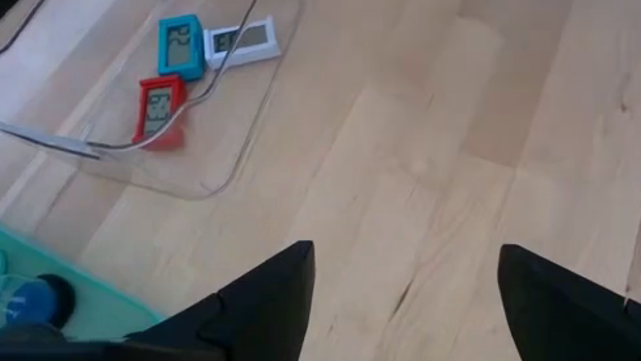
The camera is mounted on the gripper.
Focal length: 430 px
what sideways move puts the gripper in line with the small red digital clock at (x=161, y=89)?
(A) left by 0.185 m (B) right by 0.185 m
A
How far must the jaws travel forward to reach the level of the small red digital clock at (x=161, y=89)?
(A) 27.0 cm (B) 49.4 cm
A
